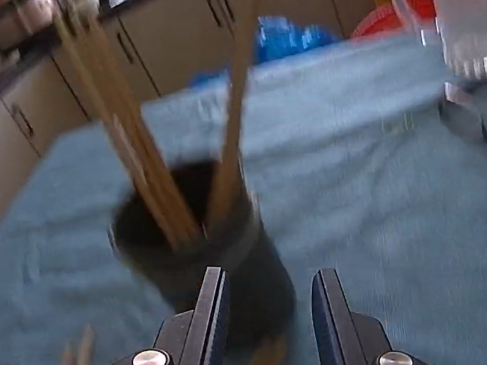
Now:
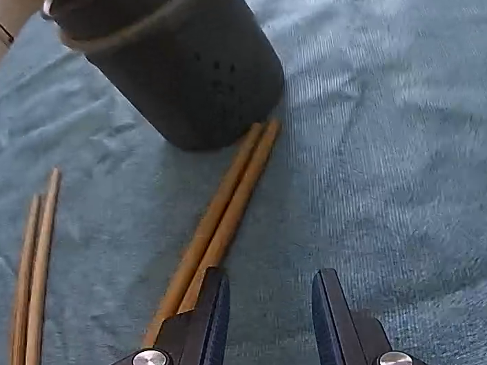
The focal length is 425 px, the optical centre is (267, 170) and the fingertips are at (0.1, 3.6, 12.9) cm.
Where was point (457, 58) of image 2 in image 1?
[434, 304]
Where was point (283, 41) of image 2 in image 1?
[297, 265]
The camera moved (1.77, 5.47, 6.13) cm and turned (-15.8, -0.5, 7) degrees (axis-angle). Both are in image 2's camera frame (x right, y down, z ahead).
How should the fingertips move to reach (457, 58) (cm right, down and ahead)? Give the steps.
In image 1: (434, 304)
Lens distortion: too large to triangulate
Depth: about 17.5 cm
Right of the camera: about 8.7 cm
Down from the camera: about -5.1 cm
Offset = (right, down, depth) - fingertips = (8.7, -5.1, 17.5) - (0.1, 3.6, 12.9) = (8.6, -8.7, 4.6) cm
Would closing now pinch that exact spot? no
